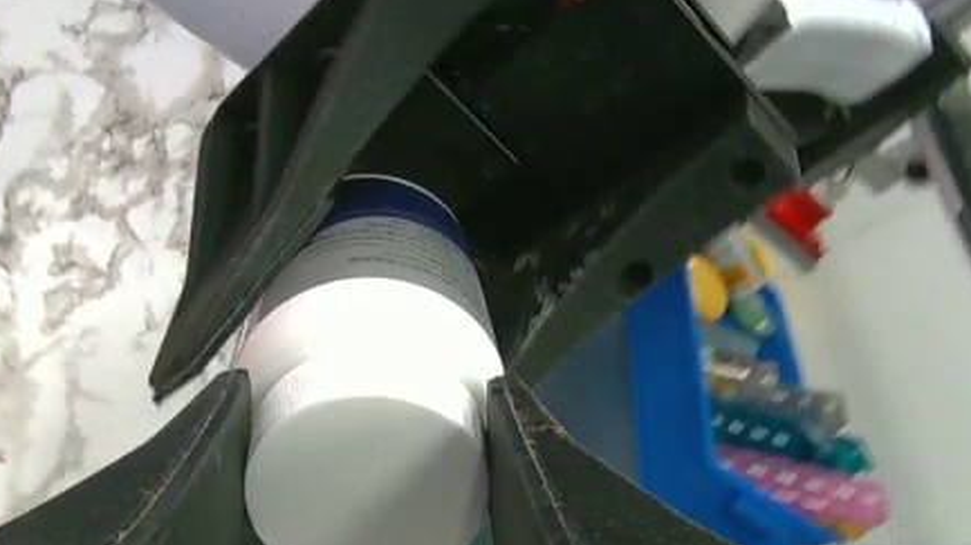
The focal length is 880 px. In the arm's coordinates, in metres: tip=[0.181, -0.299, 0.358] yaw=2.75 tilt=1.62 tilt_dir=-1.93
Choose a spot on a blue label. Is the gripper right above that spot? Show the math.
Blue label: at (364, 196)
Going straight down, the gripper lands at: (374, 397)
Gap right in the picture ≈ -0.002 m
Gap up in the picture ≈ 0.053 m
Picture right, in the arm's axes = (cos(yaw), sin(yaw)) = (cos(2.75), sin(2.75)) = (-0.924, 0.382)
Picture up, in the arm's axes = (-sin(yaw), cos(yaw)) = (-0.382, -0.924)
Move = gap right · picture right + gap up · picture up = -0.002 · (-0.924, 0.382) + 0.053 · (-0.382, -0.924) = (-0.018, -0.050) m
New position = tip + move = (0.181, -0.299) + (-0.018, -0.050) = (0.163, -0.349) m
Distance to move = √((-0.018)² + (-0.050)²) = 0.053 m
Lined up (within 0.02 m)? 0.053 ≥ 0.02, so no
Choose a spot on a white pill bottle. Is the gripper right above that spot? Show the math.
White pill bottle: at (368, 353)
Going straight down, the gripper lands at: (374, 397)
Gap right in the picture ≈ -0.010 m
Gap up in the picture ≈ -0.004 m
Picture right, in the arm's axes = (cos(yaw), sin(yaw)) = (cos(2.75), sin(2.75)) = (-0.924, 0.382)
Picture up, in the arm's axes = (-sin(yaw), cos(yaw)) = (-0.382, -0.924)
Move = gap right · picture right + gap up · picture up = -0.010 · (-0.924, 0.382) + (-0.004) · (-0.382, -0.924) = (0.011, 0.000) m
New position = tip + move = (0.181, -0.299) + (0.011, 0.000) = (0.192, -0.299) m
Distance to move = √(0.011² + 0.000²) = 0.011 m
Lined up (within 0.02 m)? 0.011 < 0.02, so yes
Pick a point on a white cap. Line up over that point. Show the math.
White cap: at (368, 487)
Going straight down, the gripper lands at: (374, 397)
Gap right in the picture ≈ -0.002 m
Gap up in the picture ≈ -0.019 m
Picture right, in the arm's axes = (cos(yaw), sin(yaw)) = (cos(2.75), sin(2.75)) = (-0.924, 0.382)
Picture up, in the arm's axes = (-sin(yaw), cos(yaw)) = (-0.382, -0.924)
Move = gap right · picture right + gap up · picture up = -0.002 · (-0.924, 0.382) + (-0.019) · (-0.382, -0.924) = (0.009, 0.017) m
New position = tip + move = (0.181, -0.299) + (0.009, 0.017) = (0.190, -0.282) m
Distance to move = √(0.009² + 0.017²) = 0.019 m
Lined up to begin with (within 0.02 m)? 0.019 < 0.02, so yes
